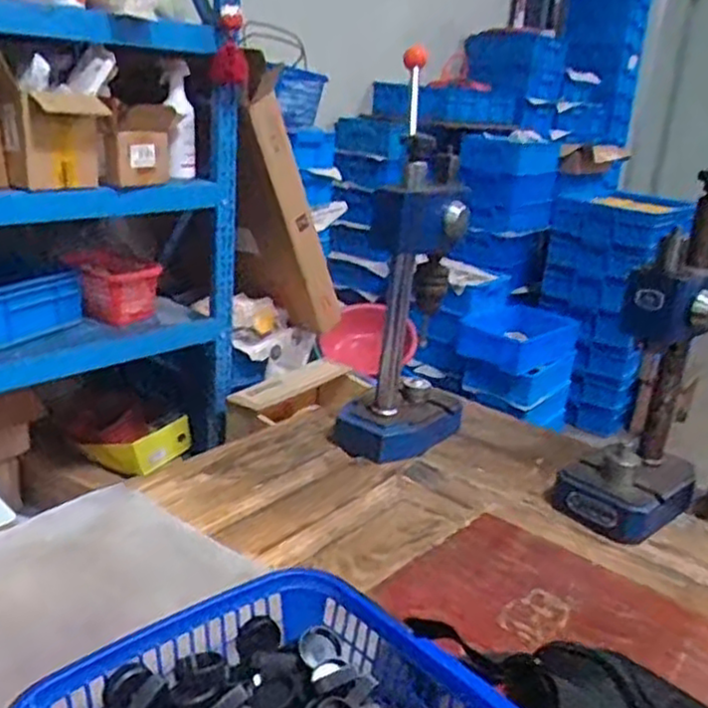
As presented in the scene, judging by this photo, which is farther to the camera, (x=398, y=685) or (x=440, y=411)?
(x=440, y=411)

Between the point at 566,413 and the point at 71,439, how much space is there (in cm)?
147.4

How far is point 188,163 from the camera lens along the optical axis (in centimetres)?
144.0

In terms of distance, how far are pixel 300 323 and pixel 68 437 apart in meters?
0.61

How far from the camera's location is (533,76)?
2.57m

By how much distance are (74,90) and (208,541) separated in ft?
2.75

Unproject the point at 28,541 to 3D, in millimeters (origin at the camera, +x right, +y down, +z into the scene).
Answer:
(-332, 191, 735)

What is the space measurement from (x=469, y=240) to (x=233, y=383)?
1069 millimetres

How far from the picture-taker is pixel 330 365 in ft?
5.88

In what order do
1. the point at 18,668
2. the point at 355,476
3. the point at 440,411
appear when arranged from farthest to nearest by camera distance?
the point at 440,411 → the point at 355,476 → the point at 18,668

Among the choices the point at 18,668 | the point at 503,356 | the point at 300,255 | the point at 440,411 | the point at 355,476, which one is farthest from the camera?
the point at 503,356

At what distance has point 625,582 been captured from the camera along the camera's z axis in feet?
2.52

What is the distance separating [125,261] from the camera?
1.63 metres

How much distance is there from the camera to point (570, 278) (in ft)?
8.04

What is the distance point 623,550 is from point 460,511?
0.19m

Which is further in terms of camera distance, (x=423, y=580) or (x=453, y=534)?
(x=453, y=534)

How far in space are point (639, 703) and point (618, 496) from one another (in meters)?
0.38

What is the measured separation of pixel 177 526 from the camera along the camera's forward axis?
0.78m

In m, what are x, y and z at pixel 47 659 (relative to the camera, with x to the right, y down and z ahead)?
(-0.259, 0.258, 0.609)

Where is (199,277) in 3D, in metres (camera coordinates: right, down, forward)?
(-0.370, -0.182, 1.726)

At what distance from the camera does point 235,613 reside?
0.55 meters

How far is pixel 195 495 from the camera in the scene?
2.845 ft

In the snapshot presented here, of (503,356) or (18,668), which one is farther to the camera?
(503,356)
